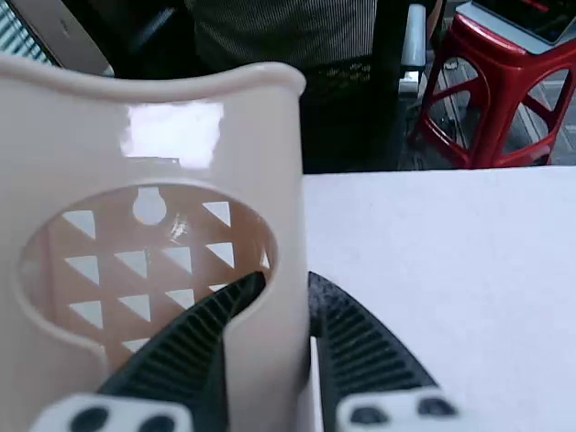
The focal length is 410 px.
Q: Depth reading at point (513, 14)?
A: 1.014 meters
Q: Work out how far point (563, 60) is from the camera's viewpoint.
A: 1.007 meters
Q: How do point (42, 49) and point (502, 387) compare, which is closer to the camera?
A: point (502, 387)
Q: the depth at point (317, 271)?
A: 0.320 meters
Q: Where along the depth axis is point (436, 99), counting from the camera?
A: 1.339 meters
